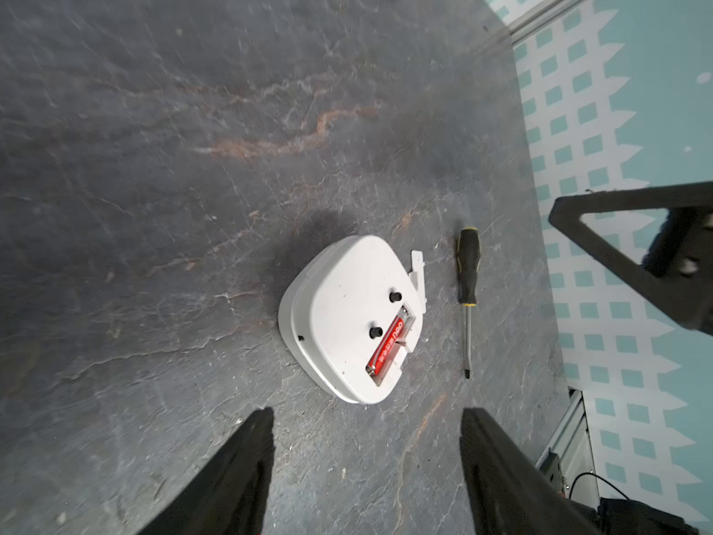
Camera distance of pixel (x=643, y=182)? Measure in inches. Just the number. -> 20.2
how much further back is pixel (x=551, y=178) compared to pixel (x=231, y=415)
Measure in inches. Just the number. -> 17.4
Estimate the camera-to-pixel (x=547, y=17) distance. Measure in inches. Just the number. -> 23.5
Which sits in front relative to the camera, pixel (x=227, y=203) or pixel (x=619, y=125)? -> pixel (x=227, y=203)
